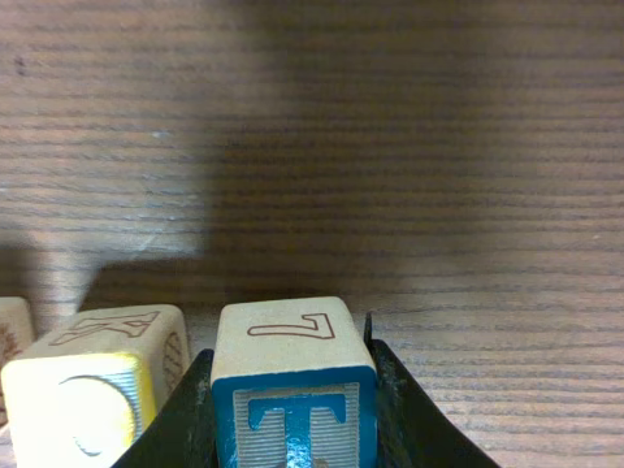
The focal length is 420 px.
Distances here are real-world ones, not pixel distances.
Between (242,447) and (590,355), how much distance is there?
9.9 cm

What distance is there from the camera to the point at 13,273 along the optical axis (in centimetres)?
10.6

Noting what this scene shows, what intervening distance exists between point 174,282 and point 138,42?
0.201 ft

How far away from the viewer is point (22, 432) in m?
0.080

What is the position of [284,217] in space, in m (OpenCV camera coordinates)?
(-0.007, -0.004, 0.109)

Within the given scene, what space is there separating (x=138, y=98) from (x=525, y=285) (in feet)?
0.366

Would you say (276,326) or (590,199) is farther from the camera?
(590,199)

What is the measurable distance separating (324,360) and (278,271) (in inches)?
1.45

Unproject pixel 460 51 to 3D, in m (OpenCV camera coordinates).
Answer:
(0.037, -0.045, 0.106)

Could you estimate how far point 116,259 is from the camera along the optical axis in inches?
4.23

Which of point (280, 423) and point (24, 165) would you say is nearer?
point (280, 423)

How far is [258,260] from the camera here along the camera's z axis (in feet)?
0.361

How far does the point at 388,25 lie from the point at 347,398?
86 millimetres

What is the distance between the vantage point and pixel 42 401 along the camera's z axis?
0.260 feet

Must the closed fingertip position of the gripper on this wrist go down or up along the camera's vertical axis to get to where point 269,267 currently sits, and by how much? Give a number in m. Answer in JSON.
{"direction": "up", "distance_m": 0.026}

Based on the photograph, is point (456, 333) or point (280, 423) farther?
point (456, 333)

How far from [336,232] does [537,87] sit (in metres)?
0.062

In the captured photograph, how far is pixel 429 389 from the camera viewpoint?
0.118 m

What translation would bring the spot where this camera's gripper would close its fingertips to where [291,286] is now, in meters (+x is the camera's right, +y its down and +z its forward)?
(0.001, -0.021, 0.017)

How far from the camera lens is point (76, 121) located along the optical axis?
102mm

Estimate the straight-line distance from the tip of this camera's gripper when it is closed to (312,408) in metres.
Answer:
0.019

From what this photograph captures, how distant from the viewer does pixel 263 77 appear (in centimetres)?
10.4

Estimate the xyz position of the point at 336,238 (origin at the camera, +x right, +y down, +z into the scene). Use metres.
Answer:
(0.006, 0.001, 0.111)

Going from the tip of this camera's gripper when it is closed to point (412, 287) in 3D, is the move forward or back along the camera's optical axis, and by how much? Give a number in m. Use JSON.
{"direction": "forward", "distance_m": 0.019}

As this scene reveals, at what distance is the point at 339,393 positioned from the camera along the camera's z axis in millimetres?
77
